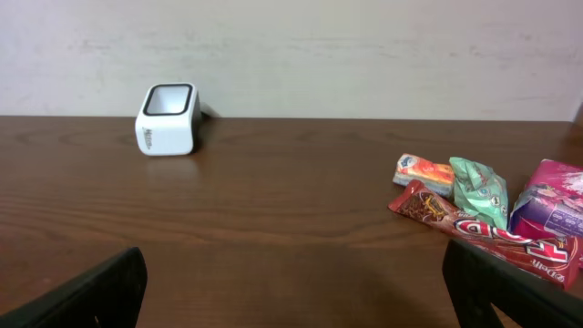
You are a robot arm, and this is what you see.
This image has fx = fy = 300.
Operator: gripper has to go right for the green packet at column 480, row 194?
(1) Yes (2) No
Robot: 1
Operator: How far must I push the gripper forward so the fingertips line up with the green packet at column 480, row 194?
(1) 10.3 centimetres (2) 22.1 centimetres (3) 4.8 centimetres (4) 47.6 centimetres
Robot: 2
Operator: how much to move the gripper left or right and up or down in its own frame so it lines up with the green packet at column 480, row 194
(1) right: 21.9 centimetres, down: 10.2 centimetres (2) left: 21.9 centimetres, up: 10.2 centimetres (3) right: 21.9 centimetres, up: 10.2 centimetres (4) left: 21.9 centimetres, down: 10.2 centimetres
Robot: 1
